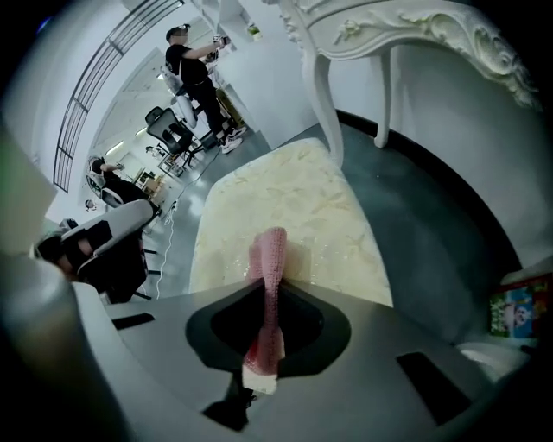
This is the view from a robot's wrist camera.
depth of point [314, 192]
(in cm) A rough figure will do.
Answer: About 14 centimetres
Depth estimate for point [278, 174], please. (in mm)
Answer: About 173 millimetres
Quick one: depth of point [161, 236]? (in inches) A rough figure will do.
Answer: About 52 inches
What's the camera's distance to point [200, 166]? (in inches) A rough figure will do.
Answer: About 68 inches
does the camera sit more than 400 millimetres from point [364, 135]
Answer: Yes
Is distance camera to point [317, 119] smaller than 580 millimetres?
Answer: No
